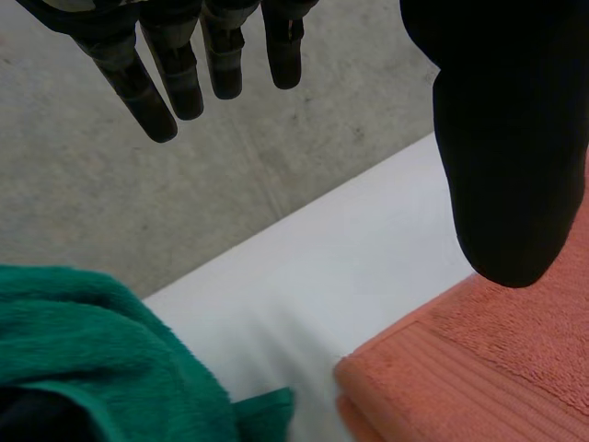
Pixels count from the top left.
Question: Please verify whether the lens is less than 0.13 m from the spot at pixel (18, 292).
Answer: no

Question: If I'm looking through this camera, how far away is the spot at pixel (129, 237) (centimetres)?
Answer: Roughly 56.1 cm from the viewpoint.

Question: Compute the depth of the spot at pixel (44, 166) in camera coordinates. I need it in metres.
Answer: About 0.501 m from the camera.

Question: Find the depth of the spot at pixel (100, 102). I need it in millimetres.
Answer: 507 mm, roughly.

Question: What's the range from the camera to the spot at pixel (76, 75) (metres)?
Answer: Roughly 0.489 m.

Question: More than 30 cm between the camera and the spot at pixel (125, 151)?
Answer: yes

